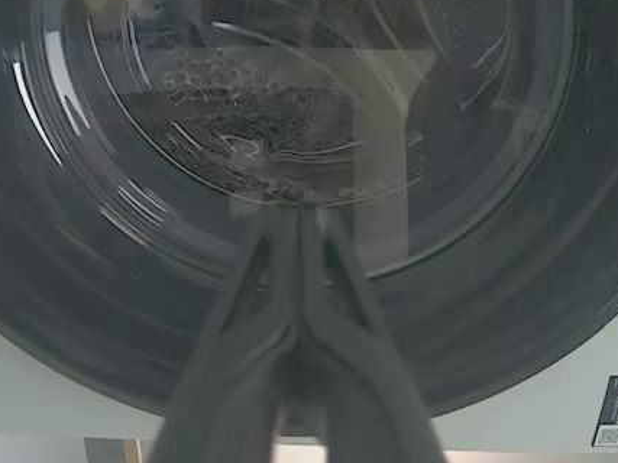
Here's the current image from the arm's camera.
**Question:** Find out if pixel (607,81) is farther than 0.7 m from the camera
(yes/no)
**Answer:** No

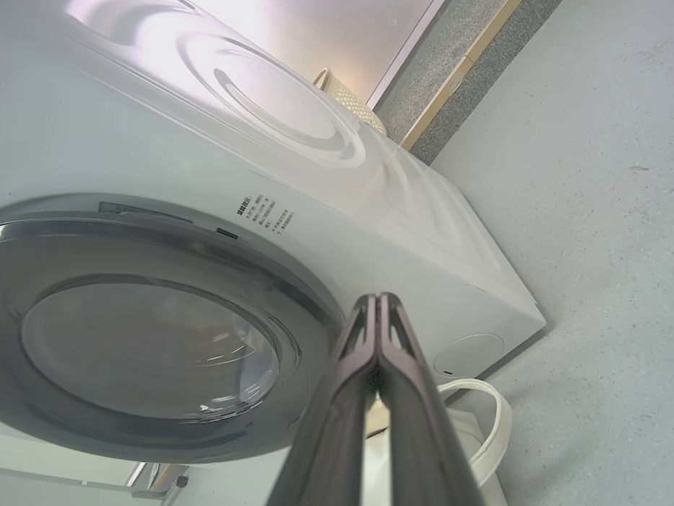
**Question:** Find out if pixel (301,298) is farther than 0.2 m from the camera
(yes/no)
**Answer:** Yes

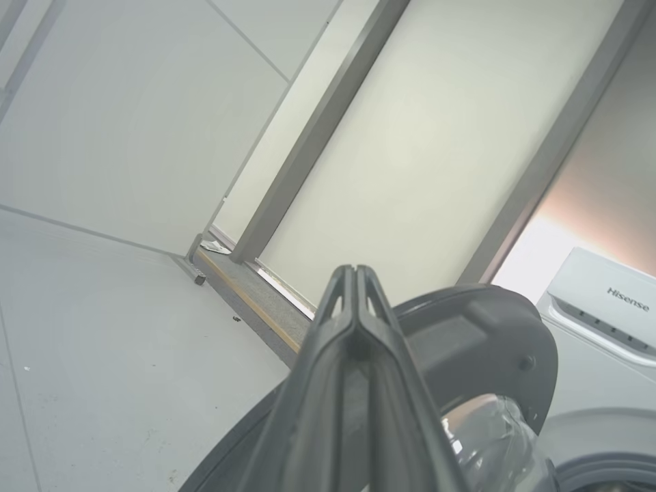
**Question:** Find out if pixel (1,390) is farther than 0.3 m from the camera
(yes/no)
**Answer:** Yes

